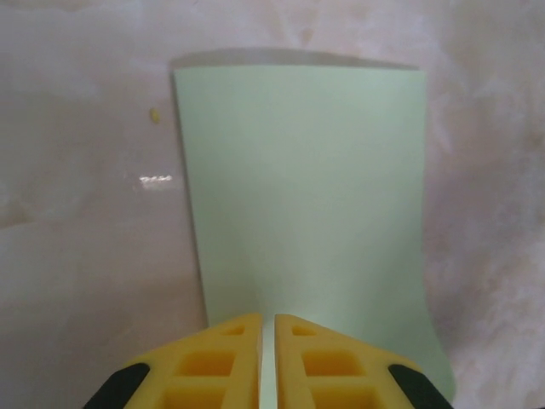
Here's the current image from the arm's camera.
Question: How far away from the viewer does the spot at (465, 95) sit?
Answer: 14.3 cm

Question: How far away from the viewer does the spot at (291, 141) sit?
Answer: 10.2 cm

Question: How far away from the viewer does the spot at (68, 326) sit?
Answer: 7.8 cm

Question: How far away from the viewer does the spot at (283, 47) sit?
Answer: 9.6 cm

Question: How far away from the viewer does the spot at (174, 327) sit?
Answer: 9.1 cm

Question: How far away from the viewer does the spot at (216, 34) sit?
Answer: 8.6 cm

